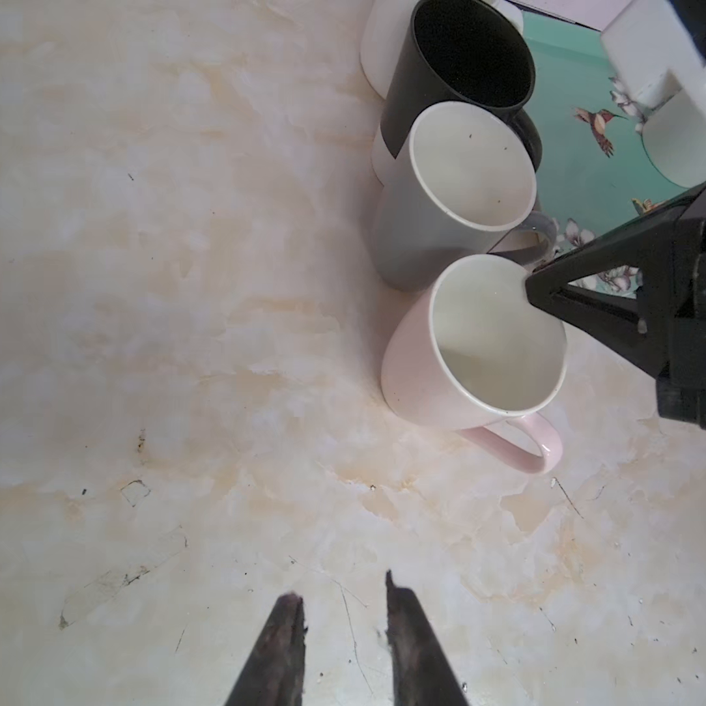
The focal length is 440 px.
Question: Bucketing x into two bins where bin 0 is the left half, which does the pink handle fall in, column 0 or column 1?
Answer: column 1

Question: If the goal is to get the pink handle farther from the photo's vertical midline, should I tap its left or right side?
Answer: left

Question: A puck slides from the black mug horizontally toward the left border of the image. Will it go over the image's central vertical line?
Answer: yes

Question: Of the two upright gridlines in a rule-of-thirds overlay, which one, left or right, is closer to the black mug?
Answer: right

